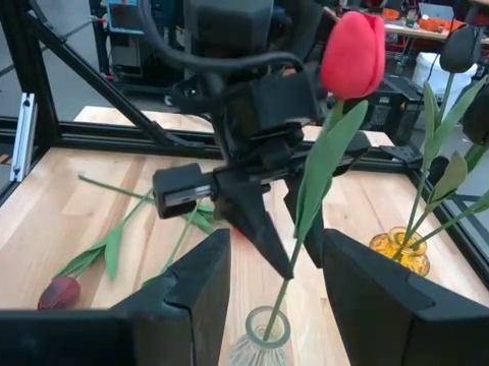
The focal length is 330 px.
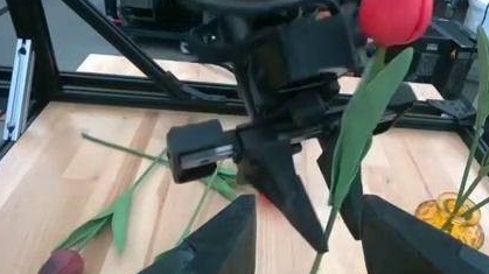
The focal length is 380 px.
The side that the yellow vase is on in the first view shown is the right.
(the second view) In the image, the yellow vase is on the right.
